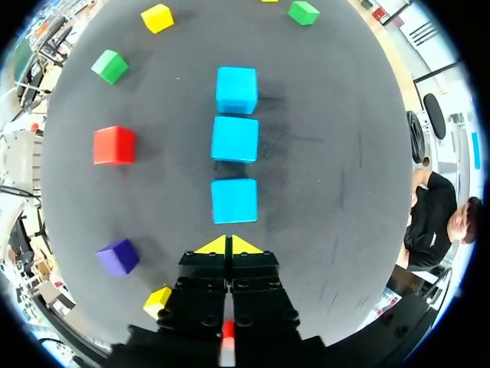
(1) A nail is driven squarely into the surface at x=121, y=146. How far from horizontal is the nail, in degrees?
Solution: 2
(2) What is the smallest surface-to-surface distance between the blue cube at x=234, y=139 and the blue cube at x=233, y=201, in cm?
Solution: 1.0
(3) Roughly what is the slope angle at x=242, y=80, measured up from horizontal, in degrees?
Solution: 2
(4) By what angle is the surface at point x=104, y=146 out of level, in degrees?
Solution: 1
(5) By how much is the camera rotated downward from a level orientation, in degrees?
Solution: 83
